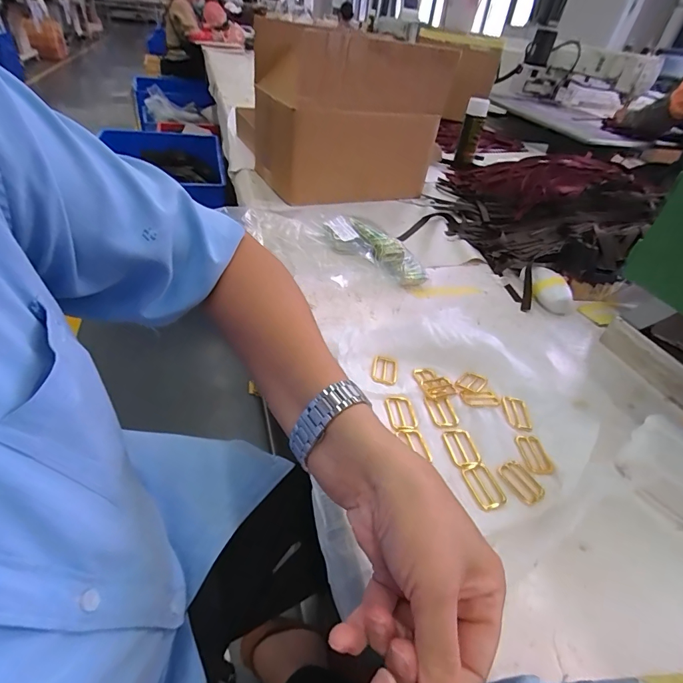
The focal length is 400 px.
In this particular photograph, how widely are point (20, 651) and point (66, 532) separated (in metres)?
0.050

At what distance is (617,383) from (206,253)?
1.814 ft

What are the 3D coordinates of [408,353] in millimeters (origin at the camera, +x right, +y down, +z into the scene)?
(88, 15, 525)

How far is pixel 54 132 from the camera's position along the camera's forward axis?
22.9 centimetres

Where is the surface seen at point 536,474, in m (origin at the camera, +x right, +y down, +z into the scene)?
(0.200, 0.137, 0.409)

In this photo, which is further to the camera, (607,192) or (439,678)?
(607,192)

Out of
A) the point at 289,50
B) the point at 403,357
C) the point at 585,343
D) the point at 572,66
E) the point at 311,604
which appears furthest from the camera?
the point at 572,66

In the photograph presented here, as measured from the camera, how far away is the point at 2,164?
0.199 meters

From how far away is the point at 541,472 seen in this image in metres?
0.410

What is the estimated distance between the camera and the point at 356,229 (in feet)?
2.409

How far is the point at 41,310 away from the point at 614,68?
243.1cm

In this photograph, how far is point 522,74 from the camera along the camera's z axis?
1.995m

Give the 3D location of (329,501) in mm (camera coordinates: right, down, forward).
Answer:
(-11, 146, 364)

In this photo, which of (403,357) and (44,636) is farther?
(403,357)

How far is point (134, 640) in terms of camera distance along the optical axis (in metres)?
0.242

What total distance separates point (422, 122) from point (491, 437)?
0.769m

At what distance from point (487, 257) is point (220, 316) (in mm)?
626

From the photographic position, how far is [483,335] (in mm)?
557

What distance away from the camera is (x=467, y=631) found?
8.86 inches

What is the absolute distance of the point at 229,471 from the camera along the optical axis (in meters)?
0.494

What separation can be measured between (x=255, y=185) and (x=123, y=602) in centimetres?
90.3

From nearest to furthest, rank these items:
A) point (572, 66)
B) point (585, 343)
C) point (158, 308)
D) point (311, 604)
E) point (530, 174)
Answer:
1. point (158, 308)
2. point (585, 343)
3. point (311, 604)
4. point (530, 174)
5. point (572, 66)

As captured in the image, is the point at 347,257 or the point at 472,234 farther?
the point at 472,234
